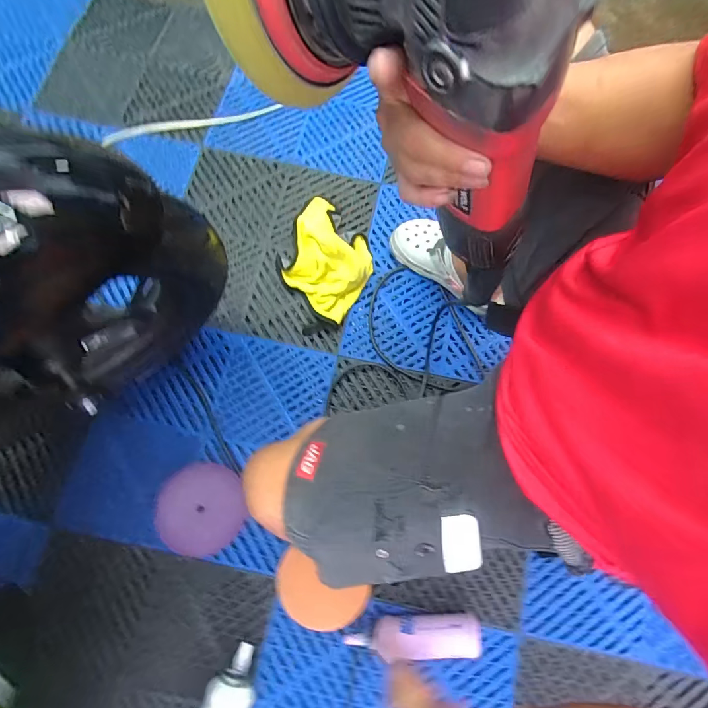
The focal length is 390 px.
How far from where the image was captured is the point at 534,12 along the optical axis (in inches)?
6.79

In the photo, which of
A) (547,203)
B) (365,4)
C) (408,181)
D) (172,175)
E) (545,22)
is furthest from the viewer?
(172,175)

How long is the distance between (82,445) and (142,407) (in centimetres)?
10.7

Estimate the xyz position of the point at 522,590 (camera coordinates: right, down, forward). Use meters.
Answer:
(0.295, 0.412, 0.636)

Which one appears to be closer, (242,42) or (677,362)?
(677,362)

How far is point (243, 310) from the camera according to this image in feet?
2.695

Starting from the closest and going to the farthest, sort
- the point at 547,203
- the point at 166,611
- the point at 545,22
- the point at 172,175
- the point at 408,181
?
the point at 545,22
the point at 408,181
the point at 547,203
the point at 166,611
the point at 172,175

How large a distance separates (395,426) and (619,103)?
0.351 metres

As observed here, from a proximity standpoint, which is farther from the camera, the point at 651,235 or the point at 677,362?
the point at 651,235

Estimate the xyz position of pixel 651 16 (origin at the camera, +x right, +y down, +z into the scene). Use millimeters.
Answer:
(808, -905, 1062)

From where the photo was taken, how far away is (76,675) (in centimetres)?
61.2

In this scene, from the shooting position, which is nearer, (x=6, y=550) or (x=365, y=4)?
(x=365, y=4)

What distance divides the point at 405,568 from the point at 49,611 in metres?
0.606

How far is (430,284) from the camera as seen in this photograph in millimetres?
817

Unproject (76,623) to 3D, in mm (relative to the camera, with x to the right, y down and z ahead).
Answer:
(-438, 431, 629)

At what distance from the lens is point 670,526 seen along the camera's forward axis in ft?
0.531

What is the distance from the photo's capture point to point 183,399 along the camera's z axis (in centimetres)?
76.1

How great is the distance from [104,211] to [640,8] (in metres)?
1.435

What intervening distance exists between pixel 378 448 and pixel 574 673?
22.15 inches

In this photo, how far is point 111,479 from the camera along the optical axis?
697 millimetres

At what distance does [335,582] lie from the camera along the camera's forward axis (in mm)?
403

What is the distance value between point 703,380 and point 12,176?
51.2cm

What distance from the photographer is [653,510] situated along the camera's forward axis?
0.566ft
